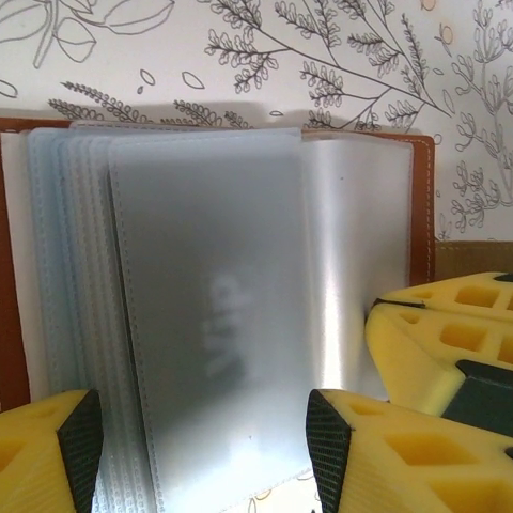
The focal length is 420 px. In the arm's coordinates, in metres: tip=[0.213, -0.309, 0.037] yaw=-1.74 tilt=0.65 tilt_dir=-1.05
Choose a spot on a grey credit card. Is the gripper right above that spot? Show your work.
Grey credit card: pixel (215, 322)
Where the gripper would land: (185, 396)
Gap right in the picture ≈ 0.008 m
Gap up in the picture ≈ 0.017 m
Picture right, in the arm's axes = (cos(yaw), sin(yaw)) = (cos(-1.74), sin(-1.74)) = (-0.168, -0.986)
Picture up, in the arm's axes = (-sin(yaw), cos(yaw)) = (0.986, -0.168)
Move = gap right * picture right + gap up * picture up = 0.008 * (-0.168, -0.986) + 0.017 * (0.986, -0.168) = (0.015, -0.011) m
Target = tip + move = (0.213, -0.309) + (0.015, -0.011) = (0.228, -0.320) m
Distance to move = sqrt(0.015^2 + (-0.011)^2) = 0.019 m
Lined up (within 0.02 m)? 0.019 < 0.02, so yes
